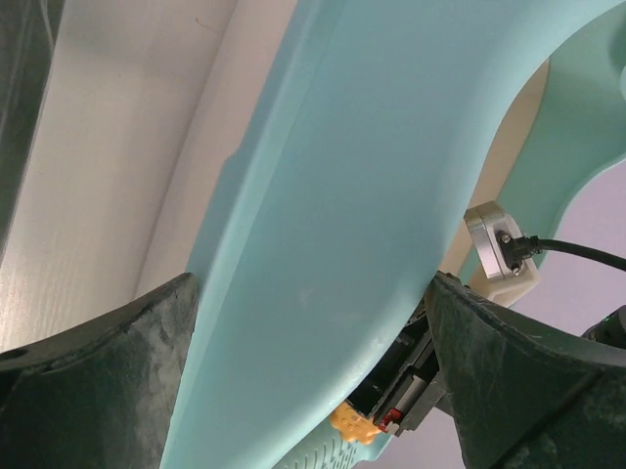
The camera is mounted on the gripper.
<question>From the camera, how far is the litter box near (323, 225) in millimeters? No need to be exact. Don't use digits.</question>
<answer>One hundred thirty-nine millimetres.</answer>
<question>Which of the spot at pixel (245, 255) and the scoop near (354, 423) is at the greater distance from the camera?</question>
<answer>The scoop near (354, 423).</answer>
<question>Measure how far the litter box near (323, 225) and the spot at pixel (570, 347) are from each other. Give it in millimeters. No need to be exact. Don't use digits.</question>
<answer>Eighty-four millimetres.</answer>
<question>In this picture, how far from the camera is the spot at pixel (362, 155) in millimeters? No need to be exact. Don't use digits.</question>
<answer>One hundred thirty-three millimetres.</answer>
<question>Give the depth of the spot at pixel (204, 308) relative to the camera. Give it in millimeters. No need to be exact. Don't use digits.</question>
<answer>One hundred fifty-four millimetres.</answer>
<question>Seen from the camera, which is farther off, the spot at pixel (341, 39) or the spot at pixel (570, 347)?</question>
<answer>The spot at pixel (341, 39).</answer>
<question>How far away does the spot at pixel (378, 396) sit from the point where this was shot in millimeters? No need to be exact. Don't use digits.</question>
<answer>Two hundred forty-five millimetres.</answer>
